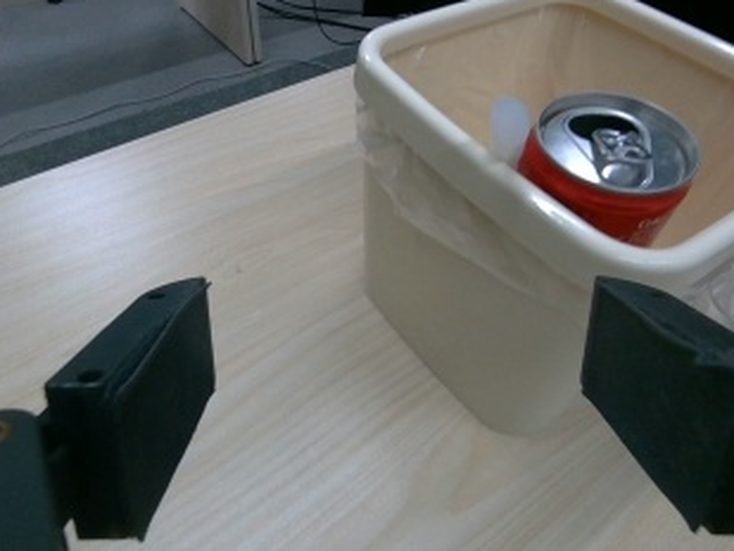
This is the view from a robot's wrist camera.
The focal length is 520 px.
**Verify: the point at column 633, row 74 has smaller depth from the camera than the point at column 43, row 67.
(A) Yes
(B) No**
(A) Yes

**Identify whichever of the point at column 174, row 179 and the point at column 471, row 112 lies farther from the camera.
(A) the point at column 174, row 179
(B) the point at column 471, row 112**
(A) the point at column 174, row 179

**Distance from the point at column 217, row 352 to the point at column 174, row 179?
(A) 0.083 m
(B) 0.157 m**
(B) 0.157 m

**what depth is the point at column 74, row 374 at
(A) 0.065 m
(B) 0.112 m
(C) 0.038 m
(D) 0.022 m**
(A) 0.065 m

**Kindly provide the distance between the point at column 314, row 58 and the point at column 633, row 74.
(A) 3.422 m
(B) 0.379 m
(C) 1.643 m
(D) 0.789 m**
(C) 1.643 m

**Which has the larger distance to the camera, the point at column 217, row 352 or the point at column 314, row 58?
(A) the point at column 314, row 58
(B) the point at column 217, row 352**
(A) the point at column 314, row 58

